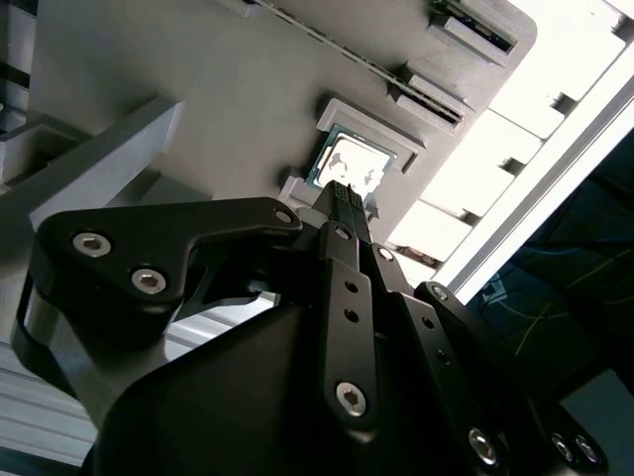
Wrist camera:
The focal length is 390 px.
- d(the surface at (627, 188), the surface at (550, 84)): 114 centimeters
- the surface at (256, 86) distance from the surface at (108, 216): 14 centimeters
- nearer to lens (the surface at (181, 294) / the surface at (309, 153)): the surface at (181, 294)
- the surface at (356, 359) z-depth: 7 centimeters
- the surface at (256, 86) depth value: 20 centimeters
